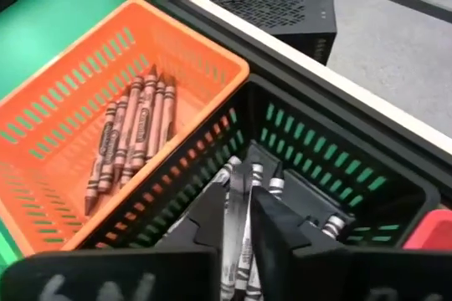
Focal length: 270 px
- How far does the hand need to go straight ahead to be even with the black basket near 322,179, in cm? Roughly is fine. Format: JSON
- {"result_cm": 6}
- Would you say the black basket near 322,179 is left or right of the gripper? Format: JSON
- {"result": "right"}
